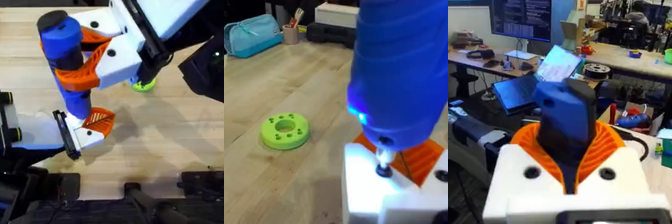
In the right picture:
(1) Guess how far pixel column 507, row 29 is from the lens. Reply in plain English.
Solution: Estimated at 1.97 meters.
(2) Camera distance of pixel column 456, row 31? Reply in plain English.
Solution: Close to 2.33 meters.
(3) Tell me which of pixel column 472, row 115 and pixel column 572, row 46 sits nearer to the lens. Reply in plain English.
Solution: That would be pixel column 472, row 115.
(4) How far back from the lens is pixel column 654, row 61? Reply in plain English.
Solution: 2.25 meters.
(5) Let me know whether pixel column 625, row 66 is farther from the camera than 4.1 meters.
Solution: No
(6) Quick one: depth of pixel column 456, row 33? Reply in plain English.
Solution: The depth is 2.27 meters.
(7) Estimate, in the real 3D scene, the distance from pixel column 472, row 115 to pixel column 625, row 66. Reply in plain English.
Solution: Somewhere around 1.34 meters.
